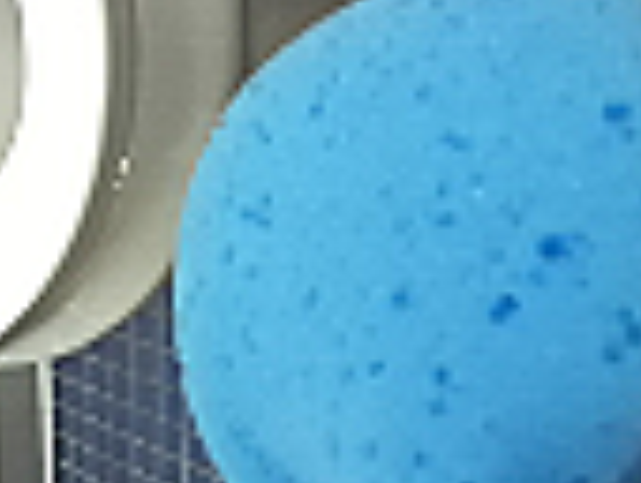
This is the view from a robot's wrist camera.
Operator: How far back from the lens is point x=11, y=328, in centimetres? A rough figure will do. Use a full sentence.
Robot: Along the camera's viewing axis, point x=11, y=328 is 34 cm out.
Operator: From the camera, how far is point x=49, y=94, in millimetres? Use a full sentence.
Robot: Relative to the camera, point x=49, y=94 sits at a depth of 281 mm.
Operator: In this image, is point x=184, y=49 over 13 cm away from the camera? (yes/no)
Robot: Yes.
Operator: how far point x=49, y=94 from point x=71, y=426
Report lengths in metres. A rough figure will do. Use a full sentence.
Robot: The distance from point x=49, y=94 to point x=71, y=426 is 0.94 m.
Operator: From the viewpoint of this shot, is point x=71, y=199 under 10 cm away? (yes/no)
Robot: No.
